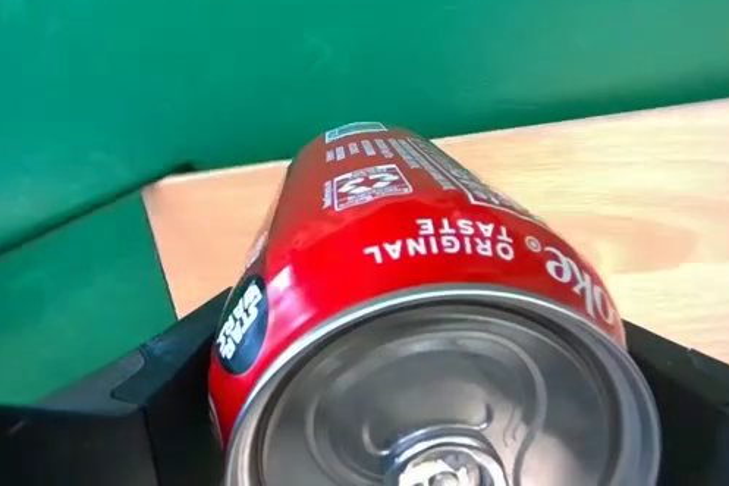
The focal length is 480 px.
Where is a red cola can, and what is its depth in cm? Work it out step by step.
Position in the image: (424, 366)
Opposite edges: (226, 303), (613, 303)
Size in pixels = 613 - 226 = 387 px
Real size: about 5.8 cm
Distance = focal length * real size / size in pixels = 480 * 5.8 / 387 = 7.2 cm
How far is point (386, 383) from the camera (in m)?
0.069
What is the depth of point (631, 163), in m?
0.210
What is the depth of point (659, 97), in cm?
23.7
